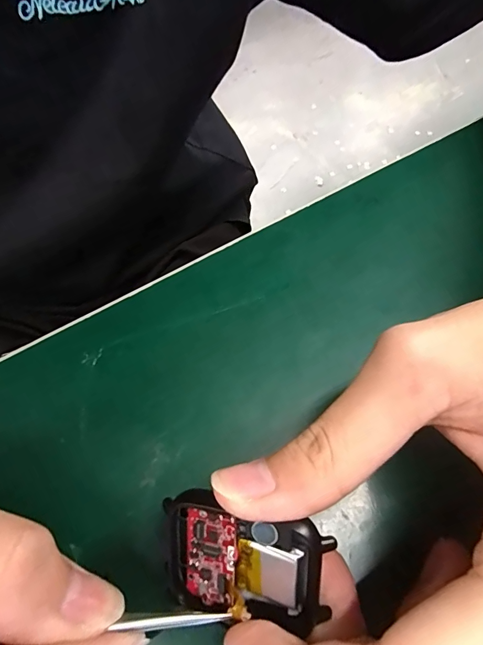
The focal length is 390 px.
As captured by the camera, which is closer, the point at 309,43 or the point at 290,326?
the point at 290,326

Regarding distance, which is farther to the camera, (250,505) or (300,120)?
(300,120)

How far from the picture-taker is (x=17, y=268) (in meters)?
0.329

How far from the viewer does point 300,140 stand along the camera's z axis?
1428 mm

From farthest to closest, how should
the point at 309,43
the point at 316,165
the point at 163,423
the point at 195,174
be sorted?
the point at 309,43
the point at 316,165
the point at 195,174
the point at 163,423

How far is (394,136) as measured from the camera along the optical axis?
4.799 ft

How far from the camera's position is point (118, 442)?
14.2 cm

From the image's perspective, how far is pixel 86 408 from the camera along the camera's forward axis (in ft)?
0.490

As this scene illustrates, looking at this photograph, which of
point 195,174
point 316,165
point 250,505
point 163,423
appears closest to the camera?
point 250,505

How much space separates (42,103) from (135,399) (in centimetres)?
19.7

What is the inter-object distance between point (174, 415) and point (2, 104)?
0.217m

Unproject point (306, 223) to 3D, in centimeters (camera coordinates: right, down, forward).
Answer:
(3.3, -5.0, 19.7)

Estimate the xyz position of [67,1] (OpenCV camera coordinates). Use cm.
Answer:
(-8.9, -16.4, 20.1)

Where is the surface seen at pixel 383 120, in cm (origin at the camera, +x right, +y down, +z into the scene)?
(55.2, -78.3, 152.4)

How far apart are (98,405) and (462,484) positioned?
5.11 inches

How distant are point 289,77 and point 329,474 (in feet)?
6.066

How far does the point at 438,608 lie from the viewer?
74 millimetres

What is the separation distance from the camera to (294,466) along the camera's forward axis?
10.1 centimetres

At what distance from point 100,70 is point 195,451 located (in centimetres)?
22.0

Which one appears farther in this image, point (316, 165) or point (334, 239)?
point (316, 165)

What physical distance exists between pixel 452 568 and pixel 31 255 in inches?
13.47

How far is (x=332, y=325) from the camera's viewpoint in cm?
16.5

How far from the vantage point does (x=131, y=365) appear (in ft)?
0.519
